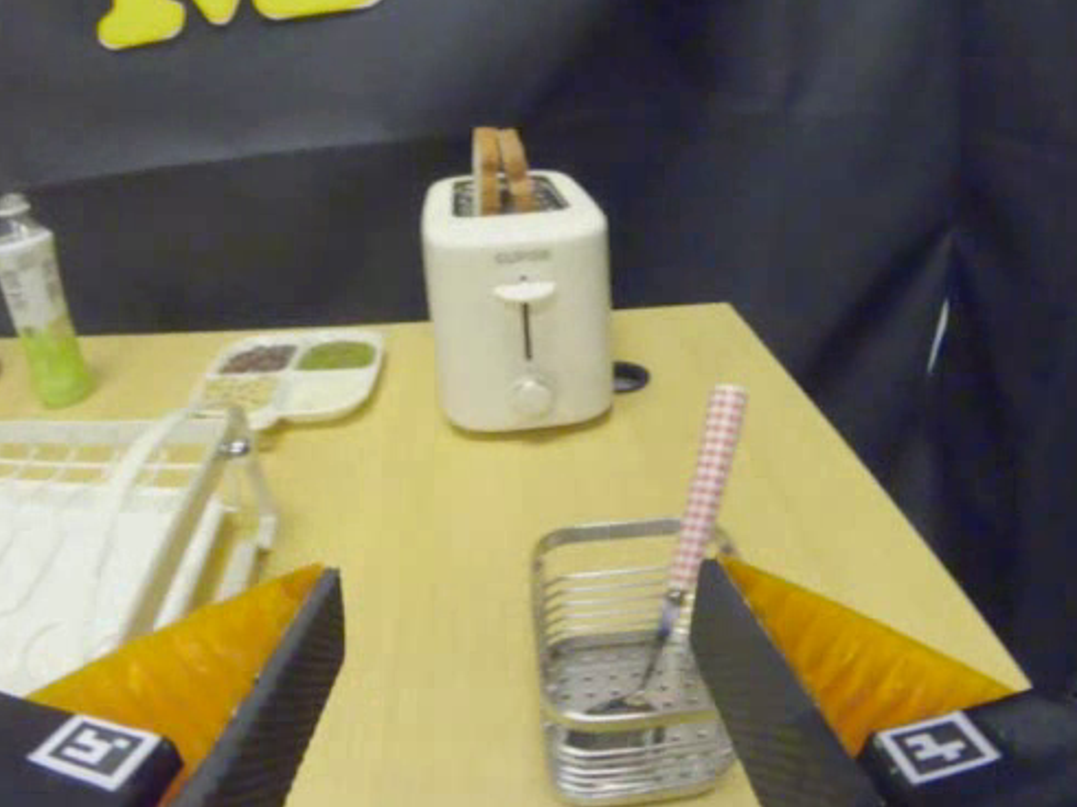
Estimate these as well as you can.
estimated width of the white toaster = 4.7 inches
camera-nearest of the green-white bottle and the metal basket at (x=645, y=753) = the metal basket
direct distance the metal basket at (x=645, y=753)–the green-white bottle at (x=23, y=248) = 24.4 inches
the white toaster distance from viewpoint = 17.6 inches
